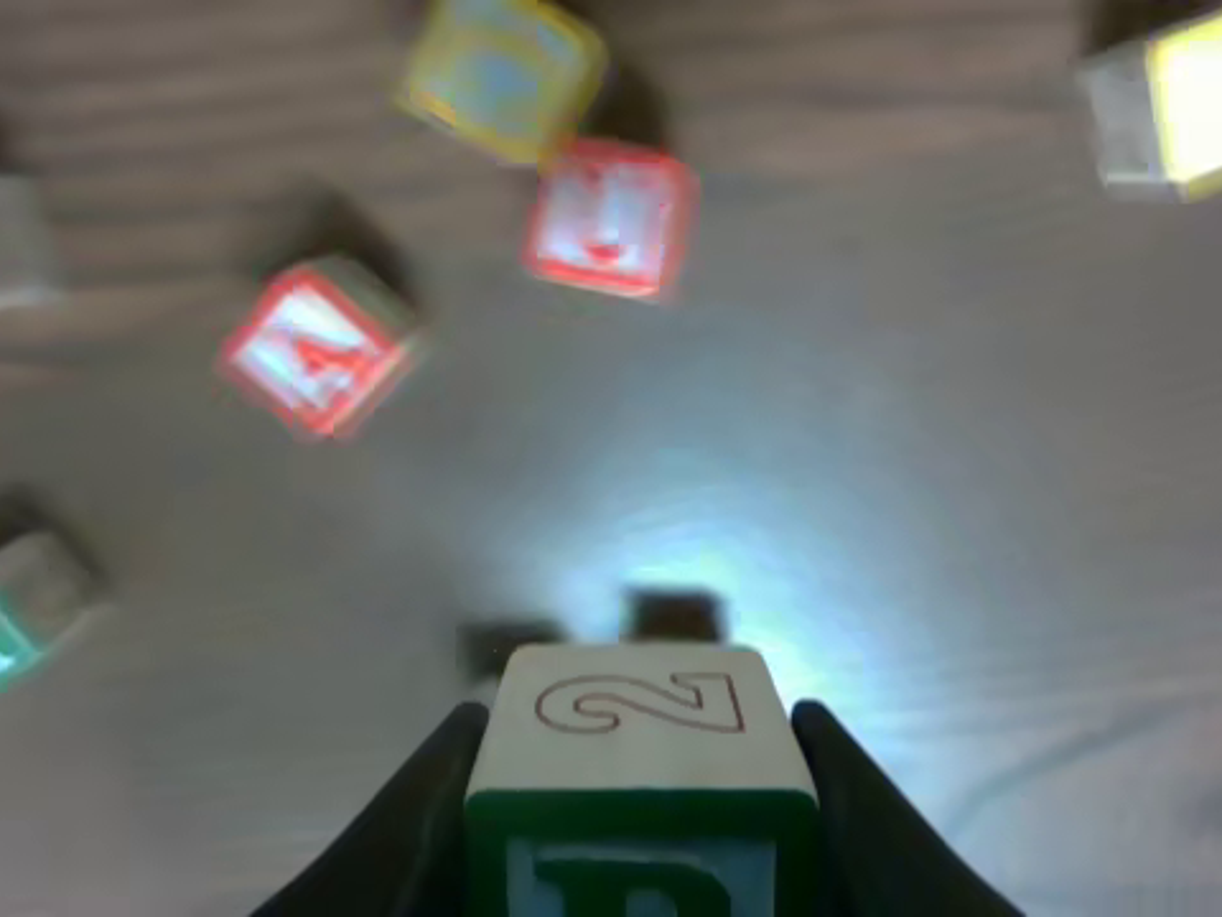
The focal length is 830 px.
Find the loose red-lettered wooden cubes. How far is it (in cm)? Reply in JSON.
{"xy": [327, 345], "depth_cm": 18.8}
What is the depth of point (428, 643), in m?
0.247
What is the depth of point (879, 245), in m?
0.210
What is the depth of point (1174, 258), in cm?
21.1
